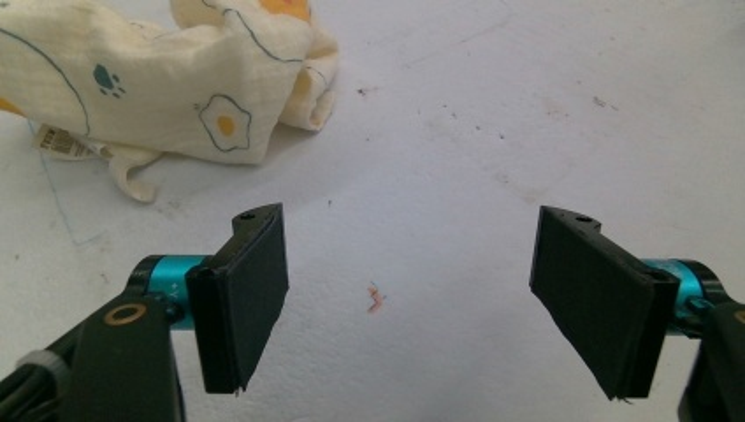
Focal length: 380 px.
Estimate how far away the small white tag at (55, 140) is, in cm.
19.3
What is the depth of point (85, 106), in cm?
17.0
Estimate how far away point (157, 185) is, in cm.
19.1
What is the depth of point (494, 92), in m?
0.240
